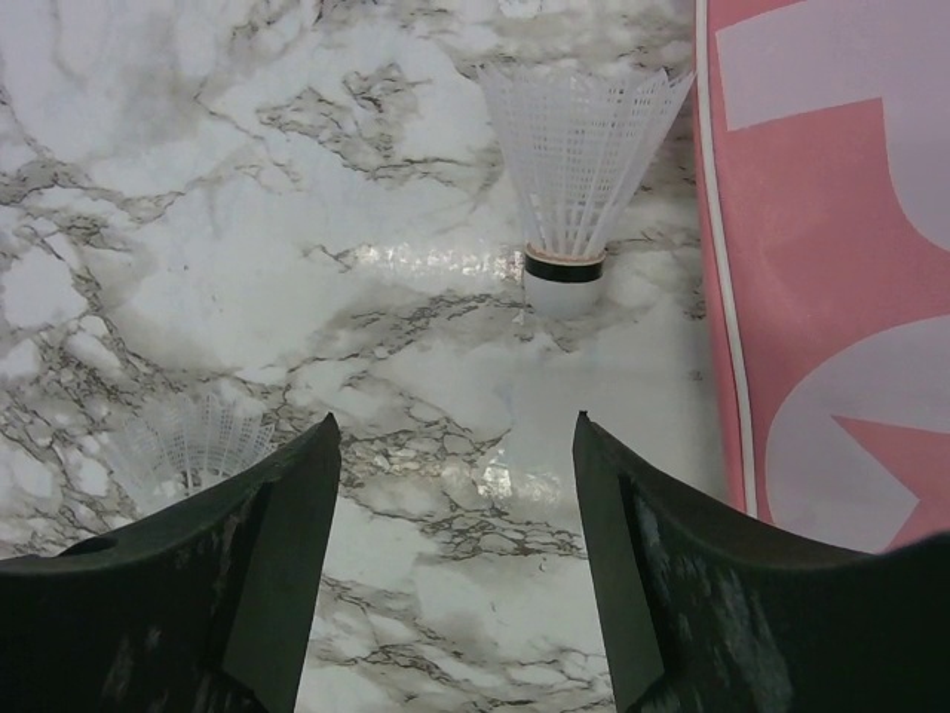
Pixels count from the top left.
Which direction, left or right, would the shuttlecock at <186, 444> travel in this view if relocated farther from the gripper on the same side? left
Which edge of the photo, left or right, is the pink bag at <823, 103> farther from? left
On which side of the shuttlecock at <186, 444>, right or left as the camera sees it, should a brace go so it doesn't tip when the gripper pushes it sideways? left
